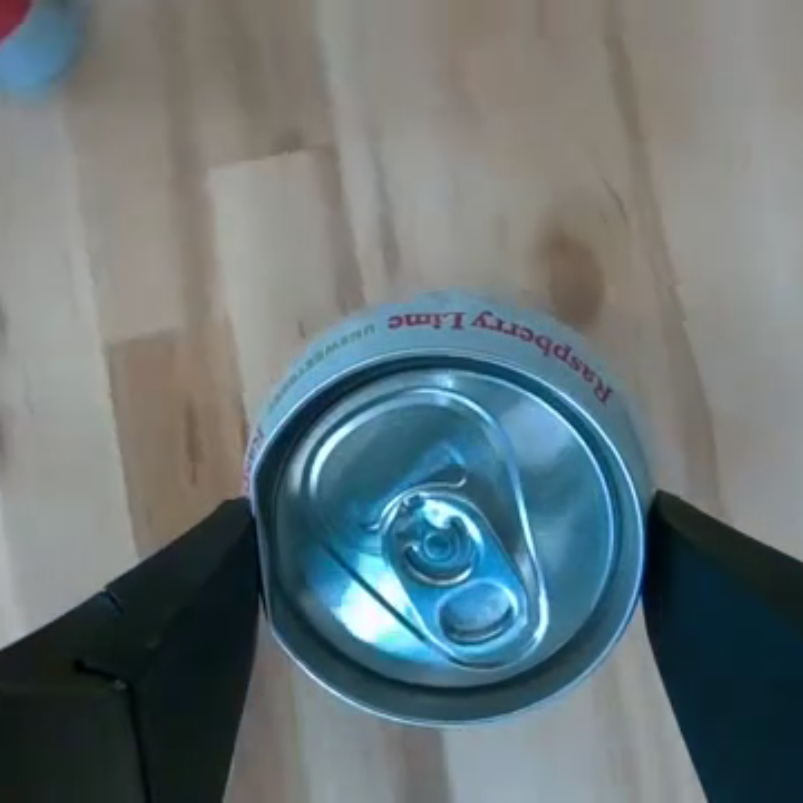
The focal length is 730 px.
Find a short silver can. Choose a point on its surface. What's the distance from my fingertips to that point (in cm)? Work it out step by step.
Where the fingertips would meet: at (448, 534), depth ≈ 11.0 cm
Short silver can: at (449, 476), depth ≈ 9.4 cm
Forward = object depth - fingertip depth = 9.4 - 11.0 = -1.6 cm
Right of the fingertips ≈ -0.1 cm
Down from the fingertips ≈ -1.0 cm
Distance = √(forward² + right² + down²) = √((-1.6)² + (-0.1)² + (-1.0)²) = 1.9 cm
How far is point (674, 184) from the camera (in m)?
0.22
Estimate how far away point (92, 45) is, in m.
0.24
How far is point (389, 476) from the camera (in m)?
0.10
